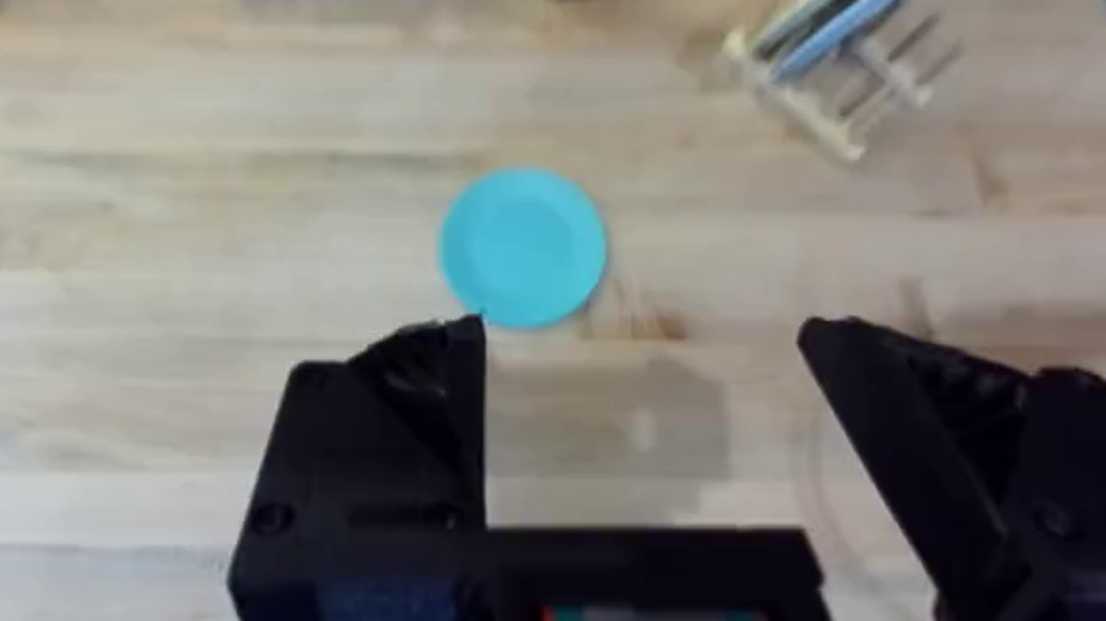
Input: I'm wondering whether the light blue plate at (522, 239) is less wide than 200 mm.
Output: yes
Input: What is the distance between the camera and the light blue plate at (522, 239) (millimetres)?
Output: ~489 mm
